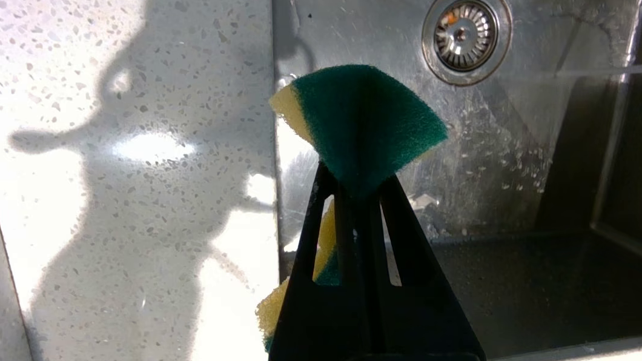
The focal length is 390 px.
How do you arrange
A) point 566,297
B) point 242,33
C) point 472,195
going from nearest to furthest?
point 242,33, point 566,297, point 472,195

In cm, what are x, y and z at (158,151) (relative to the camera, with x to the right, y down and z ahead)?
(-9.3, -1.6, 22.5)

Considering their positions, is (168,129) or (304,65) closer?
(168,129)

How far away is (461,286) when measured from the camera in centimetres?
45.1

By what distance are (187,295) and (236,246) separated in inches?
1.77

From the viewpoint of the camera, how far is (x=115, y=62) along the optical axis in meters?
0.207

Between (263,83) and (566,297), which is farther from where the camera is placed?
(566,297)

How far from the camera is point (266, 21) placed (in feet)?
0.714

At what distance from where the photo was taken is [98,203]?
0.738 ft

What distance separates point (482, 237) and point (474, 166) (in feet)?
0.337

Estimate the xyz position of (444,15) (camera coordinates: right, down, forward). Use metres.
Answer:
(0.148, -0.197, 0.468)

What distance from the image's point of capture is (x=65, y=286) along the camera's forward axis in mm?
233

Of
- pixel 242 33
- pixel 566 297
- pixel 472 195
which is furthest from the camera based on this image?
pixel 472 195

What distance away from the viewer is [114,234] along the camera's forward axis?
0.232 m

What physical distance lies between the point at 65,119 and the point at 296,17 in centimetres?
29.3

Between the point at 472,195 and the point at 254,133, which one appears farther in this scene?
the point at 472,195

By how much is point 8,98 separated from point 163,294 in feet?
0.453

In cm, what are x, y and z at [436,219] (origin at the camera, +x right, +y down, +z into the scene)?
(15.7, 5.3, 53.0)

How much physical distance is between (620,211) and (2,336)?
2.246 ft

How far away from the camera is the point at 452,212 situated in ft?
1.746

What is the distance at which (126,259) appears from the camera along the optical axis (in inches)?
9.33

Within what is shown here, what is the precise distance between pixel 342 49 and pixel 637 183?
17.11 inches

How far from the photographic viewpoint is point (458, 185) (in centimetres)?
52.5
